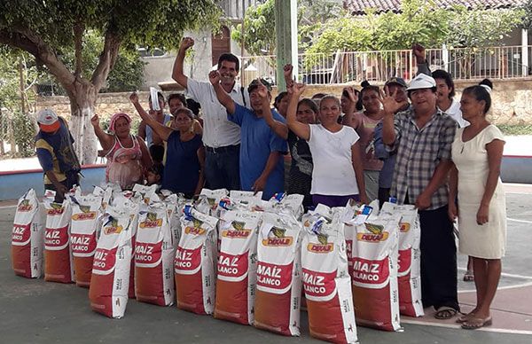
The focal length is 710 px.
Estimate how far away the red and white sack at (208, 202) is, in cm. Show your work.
Edge pixels: (224, 189), (211, 215)
Actual size ≈ 22.1 cm
Size in pixels = sqrt((224 - 211)^2 + (215 - 189)^2) = 29 px
Distance = focal length * actual size / size in pixels = 710 * 22.1 / 29 = 541.1 cm
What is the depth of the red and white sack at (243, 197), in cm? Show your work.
Edge pixels: (229, 197), (262, 200)
Actual size ≈ 24.1 cm
Size in pixels = sqrt((262 - 229)^2 + (200 - 197)^2) = 33 px
Distance = focal length * actual size / size in pixels = 710 * 24.1 / 33 = 518.5 cm
